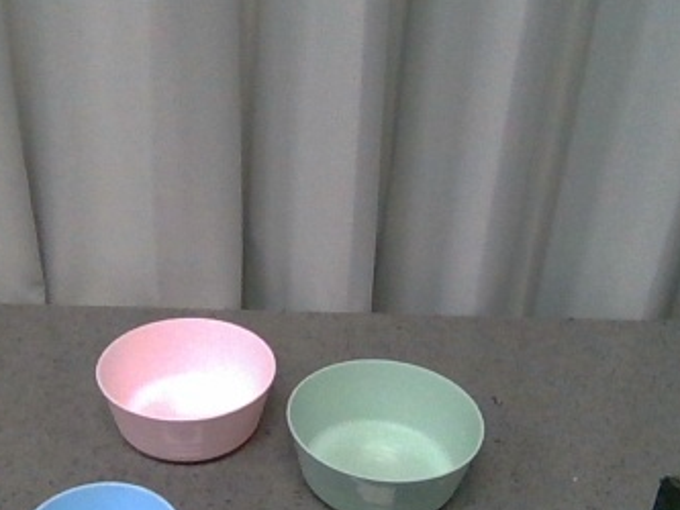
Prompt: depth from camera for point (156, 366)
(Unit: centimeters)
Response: 57.7 centimeters

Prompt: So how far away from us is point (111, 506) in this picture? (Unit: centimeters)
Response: 37.9 centimeters

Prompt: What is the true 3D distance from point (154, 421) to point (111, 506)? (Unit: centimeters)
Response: 10.5 centimeters

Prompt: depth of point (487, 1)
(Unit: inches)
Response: 24.6 inches

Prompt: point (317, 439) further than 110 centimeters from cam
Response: Nope

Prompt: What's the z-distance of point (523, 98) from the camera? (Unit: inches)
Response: 25.4 inches

